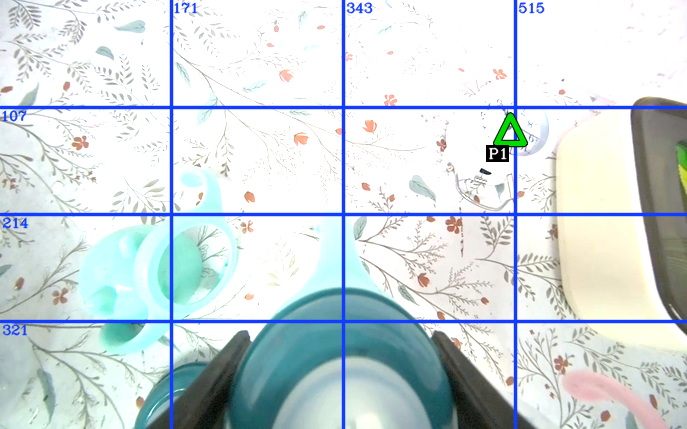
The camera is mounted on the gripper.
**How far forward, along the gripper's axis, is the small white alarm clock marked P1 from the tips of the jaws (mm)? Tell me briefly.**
About 175 mm.

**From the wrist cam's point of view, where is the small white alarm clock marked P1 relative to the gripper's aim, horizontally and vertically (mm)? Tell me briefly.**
Approximately 160 mm right and 50 mm up.

